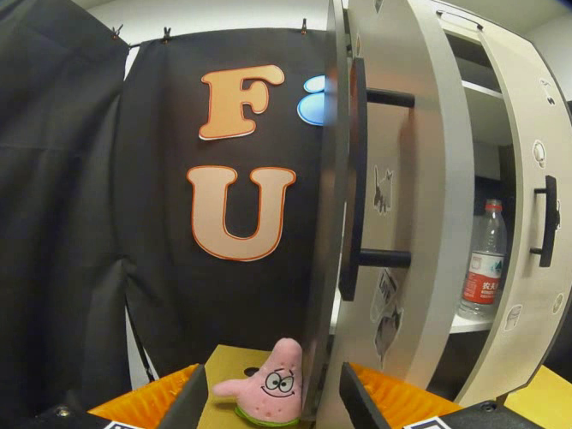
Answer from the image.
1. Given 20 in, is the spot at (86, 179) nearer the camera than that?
No
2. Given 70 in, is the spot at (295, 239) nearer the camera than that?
Yes
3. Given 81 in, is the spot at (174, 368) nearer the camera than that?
Yes
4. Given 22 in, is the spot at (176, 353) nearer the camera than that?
No
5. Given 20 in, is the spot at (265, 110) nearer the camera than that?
No
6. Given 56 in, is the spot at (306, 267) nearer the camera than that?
Yes
